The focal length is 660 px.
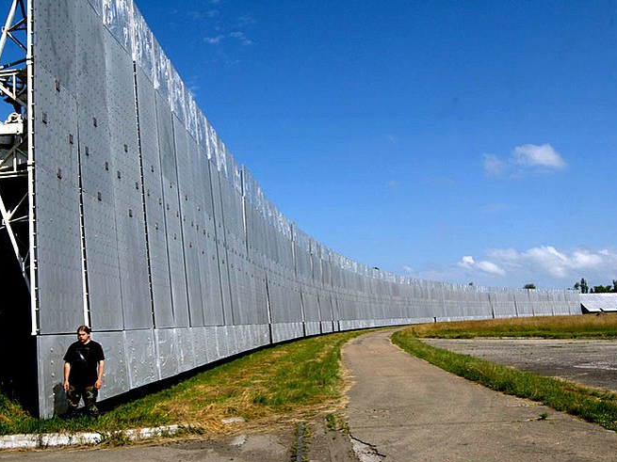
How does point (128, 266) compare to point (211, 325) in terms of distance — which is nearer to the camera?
point (128, 266)

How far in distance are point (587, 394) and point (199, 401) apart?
271 inches

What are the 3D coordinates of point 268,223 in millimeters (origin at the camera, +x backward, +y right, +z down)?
(-37380, -2245, -424)

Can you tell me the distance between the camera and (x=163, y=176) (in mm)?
16940

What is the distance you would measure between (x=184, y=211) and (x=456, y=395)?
9.52m

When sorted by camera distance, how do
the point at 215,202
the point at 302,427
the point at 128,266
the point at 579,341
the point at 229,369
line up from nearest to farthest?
the point at 302,427 < the point at 128,266 < the point at 229,369 < the point at 215,202 < the point at 579,341

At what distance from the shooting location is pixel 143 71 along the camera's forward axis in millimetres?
16681

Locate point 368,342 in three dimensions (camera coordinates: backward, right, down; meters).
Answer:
(-36.71, 3.34, 6.18)

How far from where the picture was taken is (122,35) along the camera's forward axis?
15392mm

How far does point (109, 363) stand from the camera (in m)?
11.5

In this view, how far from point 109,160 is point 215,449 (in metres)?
7.09

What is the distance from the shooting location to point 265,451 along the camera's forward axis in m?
7.96

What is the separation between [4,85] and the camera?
11.2 metres

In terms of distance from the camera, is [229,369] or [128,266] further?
[229,369]

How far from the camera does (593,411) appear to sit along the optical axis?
953cm

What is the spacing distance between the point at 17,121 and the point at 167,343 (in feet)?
20.8

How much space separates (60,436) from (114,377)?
3.19 meters

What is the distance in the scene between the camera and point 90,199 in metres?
11.9

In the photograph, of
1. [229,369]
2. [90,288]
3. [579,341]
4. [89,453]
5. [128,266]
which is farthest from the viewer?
[579,341]

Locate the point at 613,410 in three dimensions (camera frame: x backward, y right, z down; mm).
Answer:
(-9512, 4369, 2577)

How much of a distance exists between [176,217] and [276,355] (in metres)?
10.6

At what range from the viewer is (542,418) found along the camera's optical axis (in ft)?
31.1
